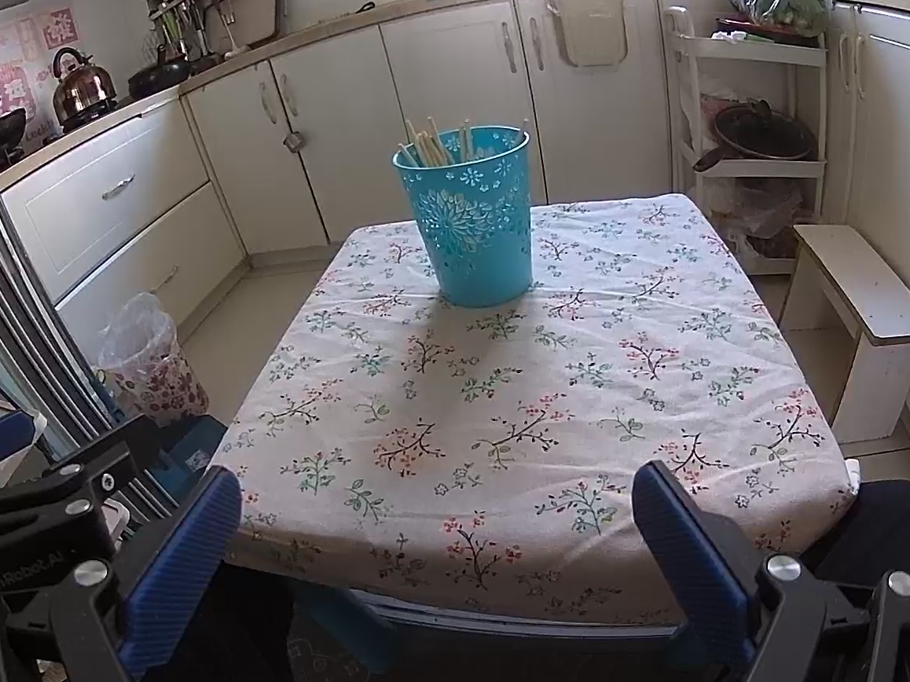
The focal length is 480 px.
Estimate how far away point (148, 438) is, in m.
0.15
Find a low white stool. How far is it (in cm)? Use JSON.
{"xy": [845, 275], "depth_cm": 63.6}
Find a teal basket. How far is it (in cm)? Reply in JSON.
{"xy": [470, 211], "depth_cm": 42.5}
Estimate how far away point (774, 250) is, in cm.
102.3
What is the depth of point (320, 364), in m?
0.47
